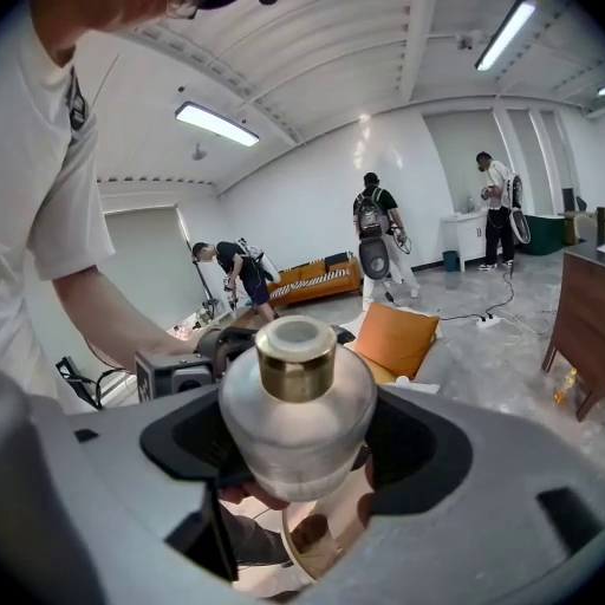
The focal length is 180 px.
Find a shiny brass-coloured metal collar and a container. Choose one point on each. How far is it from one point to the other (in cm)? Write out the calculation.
Shiny brass-coloured metal collar: at (297, 365), depth ≈ 5.8 cm
Container: at (297, 420), depth ≈ 5.9 cm
Difference across the image ≈ 2.2 cm
Depth difference = 5.9 − 5.8 = 0.1 cm
Total distance = √(difference across the image² + depth difference²) = √(2.2² + 0.1²) = 2.2 cm
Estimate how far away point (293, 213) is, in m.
3.238
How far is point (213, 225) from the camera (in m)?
3.396
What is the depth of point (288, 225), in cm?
336.6
